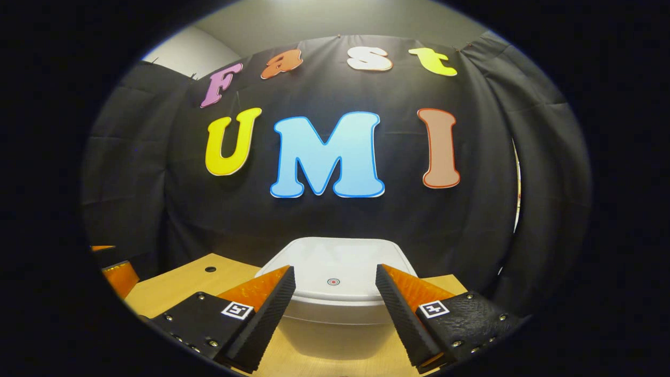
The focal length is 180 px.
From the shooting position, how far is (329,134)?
1.596 feet

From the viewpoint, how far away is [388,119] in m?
0.47

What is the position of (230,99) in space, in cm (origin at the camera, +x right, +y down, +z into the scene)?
(-48.3, -47.6, 57.5)

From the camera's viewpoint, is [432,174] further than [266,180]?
No

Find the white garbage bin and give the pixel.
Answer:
(333, 297)

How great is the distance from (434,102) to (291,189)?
0.59 m

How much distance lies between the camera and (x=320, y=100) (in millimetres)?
505

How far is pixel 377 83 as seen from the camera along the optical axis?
18.75 inches

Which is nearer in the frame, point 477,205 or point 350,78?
point 477,205

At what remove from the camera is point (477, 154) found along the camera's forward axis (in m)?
0.43

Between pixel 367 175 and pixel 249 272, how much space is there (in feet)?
1.99

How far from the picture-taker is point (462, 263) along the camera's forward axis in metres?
0.46

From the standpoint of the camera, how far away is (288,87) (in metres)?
0.53

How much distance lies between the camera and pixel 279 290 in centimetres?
9.4

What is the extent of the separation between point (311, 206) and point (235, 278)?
444 millimetres

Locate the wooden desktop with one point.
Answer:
[178, 289]

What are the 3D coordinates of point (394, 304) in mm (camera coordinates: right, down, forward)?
(40, 89, 84)

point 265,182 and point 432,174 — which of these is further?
point 265,182

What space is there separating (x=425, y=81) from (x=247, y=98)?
2.356 feet
